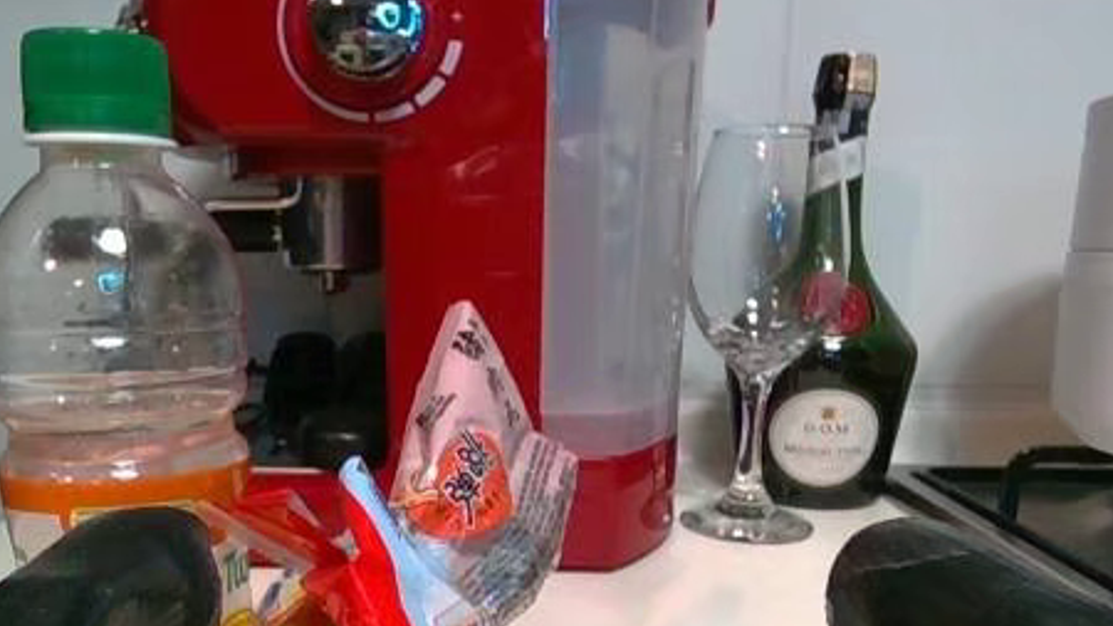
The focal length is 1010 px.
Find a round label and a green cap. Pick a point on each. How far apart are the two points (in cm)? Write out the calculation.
Round label: pixel (822, 426), depth ≈ 55.4 cm
Green cap: pixel (90, 80), depth ≈ 20.1 cm
Difference across the image ≈ 28.1 cm
Depth difference = 55.4 - 20.1 = 35.3 cm
Straight-line distance = √(difference across the image² + depth difference²) = √(28.1² + 35.3²) = 45.1 cm
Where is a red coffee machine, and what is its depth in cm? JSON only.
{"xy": [441, 92], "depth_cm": 41.8}
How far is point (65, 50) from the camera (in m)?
0.199
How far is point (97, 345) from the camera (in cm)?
20.6
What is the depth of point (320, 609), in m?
0.202
